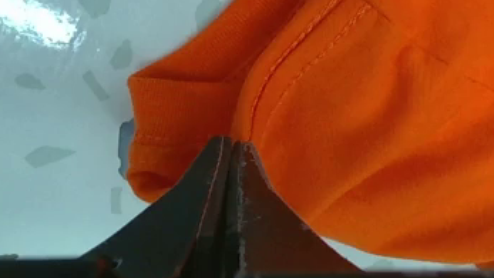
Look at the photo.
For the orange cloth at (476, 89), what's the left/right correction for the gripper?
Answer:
The lateral shift required before the jaws line up with the orange cloth at (476, 89) is 0.078 m right.
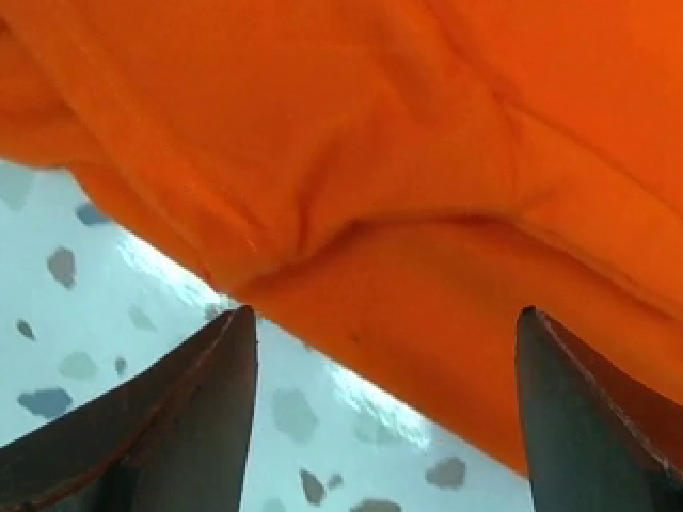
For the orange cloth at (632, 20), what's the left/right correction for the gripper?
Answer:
The lateral shift required before the jaws line up with the orange cloth at (632, 20) is 0.061 m right.
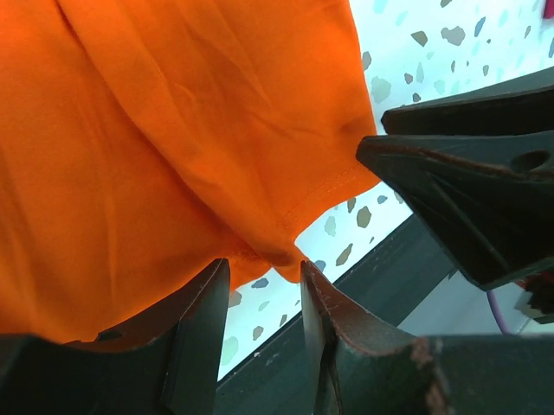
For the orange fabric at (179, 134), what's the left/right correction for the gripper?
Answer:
The lateral shift required before the jaws line up with the orange fabric at (179, 134) is 0.029 m left.
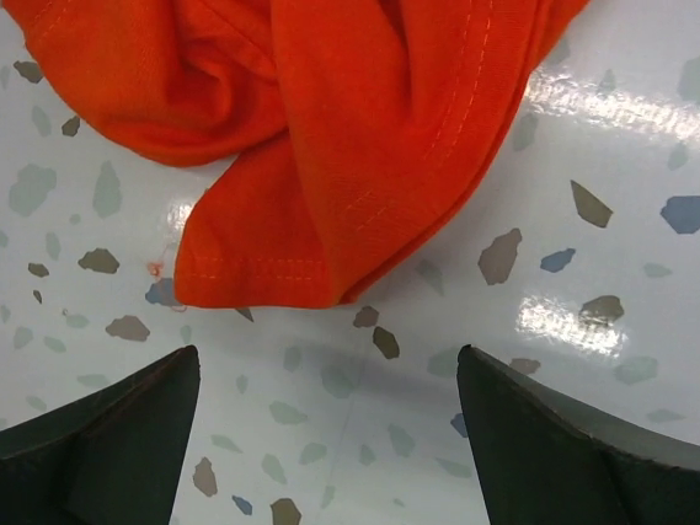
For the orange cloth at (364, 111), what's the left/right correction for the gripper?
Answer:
The lateral shift required before the jaws line up with the orange cloth at (364, 111) is 0.010 m right.
